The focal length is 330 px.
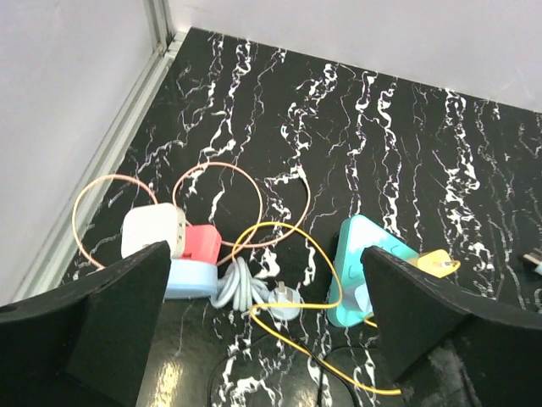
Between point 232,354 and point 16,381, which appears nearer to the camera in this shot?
point 16,381

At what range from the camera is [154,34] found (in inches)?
23.60

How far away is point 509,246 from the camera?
18.84 inches

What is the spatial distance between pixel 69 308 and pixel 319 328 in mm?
360

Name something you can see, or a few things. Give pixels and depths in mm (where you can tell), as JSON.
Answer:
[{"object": "yellow plug", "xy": [437, 263], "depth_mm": 362}, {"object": "teal triangular strip", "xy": [349, 264], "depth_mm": 391}, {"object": "red adapter", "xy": [199, 244], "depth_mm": 386}, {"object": "blue strip", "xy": [190, 275], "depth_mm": 311}, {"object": "white adapter", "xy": [152, 231], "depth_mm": 324}, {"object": "bundled white cord", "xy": [245, 289]}]

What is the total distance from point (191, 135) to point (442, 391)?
47.6 centimetres

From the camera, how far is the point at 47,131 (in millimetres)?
400

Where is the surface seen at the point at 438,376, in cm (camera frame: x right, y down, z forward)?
(4.3, 4.4, 8.5)

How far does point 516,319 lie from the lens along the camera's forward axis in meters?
0.067

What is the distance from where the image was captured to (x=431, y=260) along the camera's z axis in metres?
0.363

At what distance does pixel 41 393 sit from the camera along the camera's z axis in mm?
68

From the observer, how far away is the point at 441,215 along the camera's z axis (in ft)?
1.603

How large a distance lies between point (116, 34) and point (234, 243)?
36.3 centimetres

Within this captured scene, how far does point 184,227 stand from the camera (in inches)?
13.05

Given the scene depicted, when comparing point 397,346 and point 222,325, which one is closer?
point 397,346

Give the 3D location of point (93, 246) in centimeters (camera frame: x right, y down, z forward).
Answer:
(-22.2, 4.9, 40.8)

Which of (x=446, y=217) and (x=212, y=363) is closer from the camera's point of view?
(x=212, y=363)

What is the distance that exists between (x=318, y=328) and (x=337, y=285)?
0.189 feet
